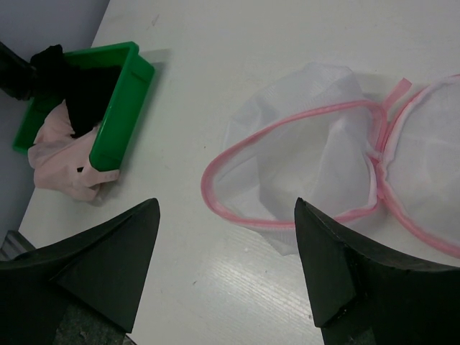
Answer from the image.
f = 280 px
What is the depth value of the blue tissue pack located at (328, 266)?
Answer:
I can't answer that: there isn't a blue tissue pack in the photo.
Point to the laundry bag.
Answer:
(302, 144)
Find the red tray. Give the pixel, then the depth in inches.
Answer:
I can't tell, because I don't see any red tray.
